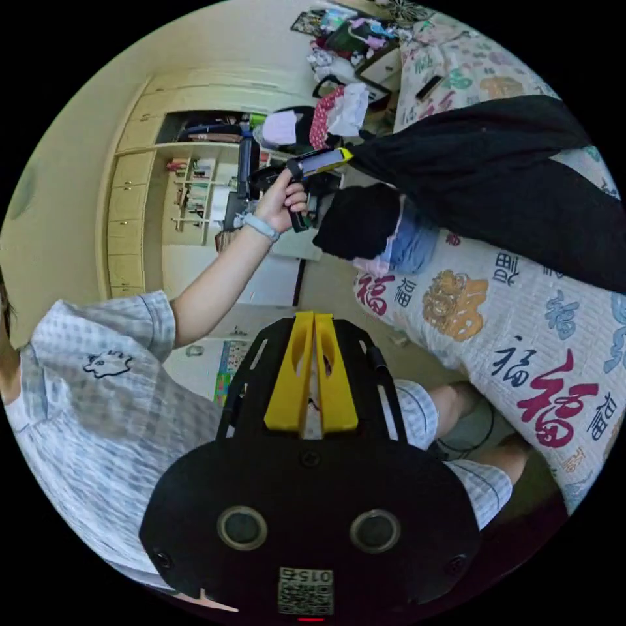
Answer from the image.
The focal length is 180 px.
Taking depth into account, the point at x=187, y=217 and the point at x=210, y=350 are one hundred sixty centimetres apart.
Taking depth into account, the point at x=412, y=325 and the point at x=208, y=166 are two hundred forty-nine centimetres apart.
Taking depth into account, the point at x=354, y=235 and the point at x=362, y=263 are eleven centimetres apart.
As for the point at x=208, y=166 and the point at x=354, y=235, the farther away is the point at x=208, y=166.
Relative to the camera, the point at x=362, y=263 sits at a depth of fifty-two centimetres.
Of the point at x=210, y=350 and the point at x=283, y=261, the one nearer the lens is the point at x=210, y=350.
